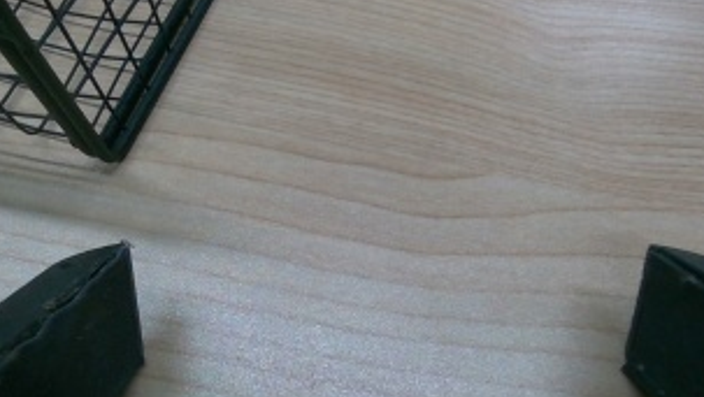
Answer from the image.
Estimate, in the real 3D scene, the distance from the spot at (233, 333) to the spot at (196, 10). Reply in plain English.
=> It's about 9.0 centimeters.
how far away is the spot at (196, 10) from the camera in this shot
Reply in plain English.
=> Somewhere near 13.8 centimeters.
whether the spot at (681, 75) is farther from the viewer than the spot at (349, 254)
(Y/N)
=> Y
Depth estimate for the spot at (205, 56), please. Reply in plain English.
=> Close to 13.3 centimeters.
Checking: how far is the spot at (461, 161) from my camera right now? Reply in plain English.
=> The spot at (461, 161) sits about 11.7 centimeters away.
